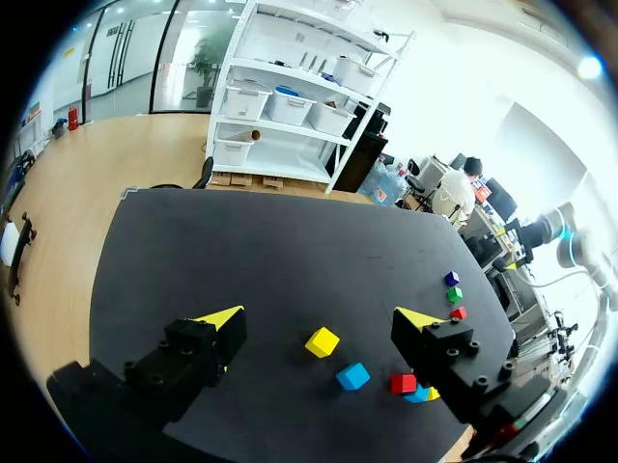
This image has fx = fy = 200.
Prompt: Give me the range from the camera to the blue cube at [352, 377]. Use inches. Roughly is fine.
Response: 9 inches

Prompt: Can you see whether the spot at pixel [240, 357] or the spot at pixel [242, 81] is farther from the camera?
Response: the spot at pixel [242, 81]

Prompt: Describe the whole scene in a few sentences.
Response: Two black grippers with yellow tips reach over a dark table holding small cubes in yellow, blue, red, green and purple. Behind it are a white shelving unit with plastic bins, glass doors and a wooden-looking floor. On the right, a person in a light top sits near cluttered desks, and part of a robot arm is visible.

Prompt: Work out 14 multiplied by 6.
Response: 84

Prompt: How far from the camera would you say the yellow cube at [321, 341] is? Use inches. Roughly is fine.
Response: 10 inches

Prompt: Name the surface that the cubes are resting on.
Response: A dark grey tabletop

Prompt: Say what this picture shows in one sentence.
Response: A wide-angle view shows two black grippers with yellow tips over a dark tabletop scattered with small colored cubes, in a bright room.

